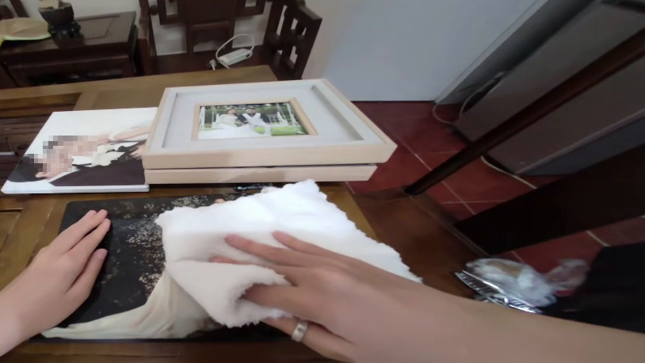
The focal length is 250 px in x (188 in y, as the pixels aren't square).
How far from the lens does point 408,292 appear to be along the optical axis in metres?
0.177

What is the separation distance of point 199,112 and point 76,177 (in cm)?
22.5

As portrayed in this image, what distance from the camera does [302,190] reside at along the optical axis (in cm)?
26.9

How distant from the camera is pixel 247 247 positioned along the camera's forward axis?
0.714ft

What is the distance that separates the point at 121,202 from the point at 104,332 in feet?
0.597

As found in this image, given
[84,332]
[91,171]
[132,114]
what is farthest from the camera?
[132,114]

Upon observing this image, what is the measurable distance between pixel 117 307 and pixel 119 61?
104.4cm

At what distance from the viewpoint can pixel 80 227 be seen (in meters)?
0.176

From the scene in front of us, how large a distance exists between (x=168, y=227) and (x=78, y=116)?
363mm

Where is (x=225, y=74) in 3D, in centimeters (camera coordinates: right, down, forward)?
(-19.8, -32.5, 61.8)

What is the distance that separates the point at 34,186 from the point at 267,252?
315mm

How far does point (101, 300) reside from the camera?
0.149 metres

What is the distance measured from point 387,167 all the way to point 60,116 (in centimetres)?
163.7

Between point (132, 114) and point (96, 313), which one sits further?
point (132, 114)

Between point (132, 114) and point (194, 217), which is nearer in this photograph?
point (194, 217)

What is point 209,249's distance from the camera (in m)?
0.210

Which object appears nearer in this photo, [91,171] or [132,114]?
[91,171]

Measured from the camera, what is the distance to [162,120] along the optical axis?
32.0 cm

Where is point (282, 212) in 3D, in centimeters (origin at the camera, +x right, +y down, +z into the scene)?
(-2.9, 3.6, 25.4)

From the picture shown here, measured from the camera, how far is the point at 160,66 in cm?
105.2

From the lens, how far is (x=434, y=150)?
197.1 centimetres

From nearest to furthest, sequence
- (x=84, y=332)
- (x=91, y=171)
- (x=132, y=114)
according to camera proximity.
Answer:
(x=84, y=332)
(x=91, y=171)
(x=132, y=114)

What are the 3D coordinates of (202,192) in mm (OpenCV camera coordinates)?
(-131, 10, 307)
